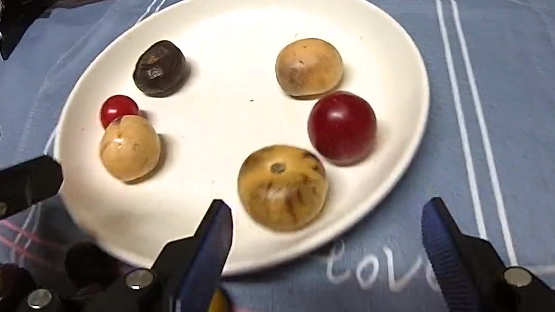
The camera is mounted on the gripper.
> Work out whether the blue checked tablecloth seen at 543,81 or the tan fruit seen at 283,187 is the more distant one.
The blue checked tablecloth
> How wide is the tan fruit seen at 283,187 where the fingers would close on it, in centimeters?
4.4 cm
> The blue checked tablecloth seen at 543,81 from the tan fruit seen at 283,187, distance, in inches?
7.7 in
